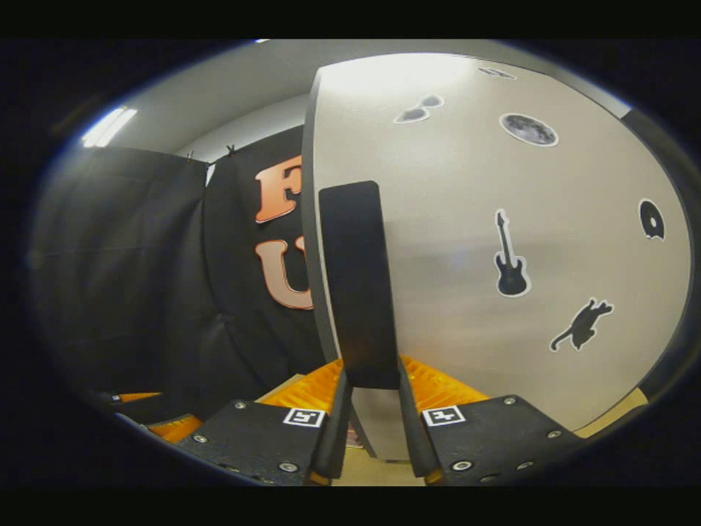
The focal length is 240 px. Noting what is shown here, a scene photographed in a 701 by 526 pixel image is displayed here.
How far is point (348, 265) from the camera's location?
11.0 centimetres

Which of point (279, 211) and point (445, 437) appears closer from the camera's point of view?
point (445, 437)

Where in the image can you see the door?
(486, 219)

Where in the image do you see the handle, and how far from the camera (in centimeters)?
(358, 285), 11.0 centimeters

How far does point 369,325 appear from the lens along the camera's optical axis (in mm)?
111

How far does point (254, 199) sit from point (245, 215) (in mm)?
64

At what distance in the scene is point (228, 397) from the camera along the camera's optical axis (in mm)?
745

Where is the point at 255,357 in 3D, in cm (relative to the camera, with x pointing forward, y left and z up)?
(68.7, 33.4, -36.1)

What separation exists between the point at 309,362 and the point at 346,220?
2.252 feet

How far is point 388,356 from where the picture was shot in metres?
0.11

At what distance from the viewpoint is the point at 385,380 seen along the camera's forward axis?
112mm

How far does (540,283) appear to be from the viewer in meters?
0.11

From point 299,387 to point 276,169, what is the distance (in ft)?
2.42

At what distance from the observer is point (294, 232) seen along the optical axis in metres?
0.68

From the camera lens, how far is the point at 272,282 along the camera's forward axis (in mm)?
659

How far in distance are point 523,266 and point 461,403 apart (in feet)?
0.33

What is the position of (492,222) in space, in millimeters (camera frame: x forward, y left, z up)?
(122, -87, 29)

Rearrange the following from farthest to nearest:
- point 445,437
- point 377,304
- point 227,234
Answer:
1. point 227,234
2. point 377,304
3. point 445,437

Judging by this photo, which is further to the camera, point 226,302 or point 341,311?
point 226,302
